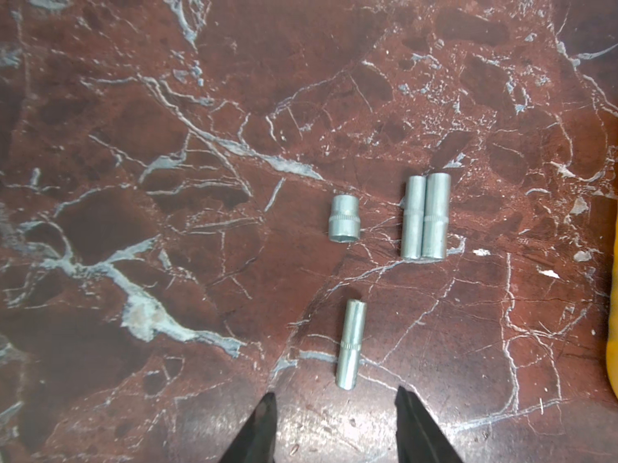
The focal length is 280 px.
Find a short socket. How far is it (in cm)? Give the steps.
Position in the image: (343, 218)
Edges: (329, 218), (359, 218)
Size in the image = 359 - 329 = 30 px
True size ≈ 1.7 cm
Distance = focal length × true size / size in the image = 280 × 1.7 / 30 = 15.9 cm
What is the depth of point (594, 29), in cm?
20.0
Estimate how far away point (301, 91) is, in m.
0.172
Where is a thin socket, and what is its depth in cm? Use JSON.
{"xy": [349, 345], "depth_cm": 15.5}
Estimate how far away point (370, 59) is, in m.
0.178
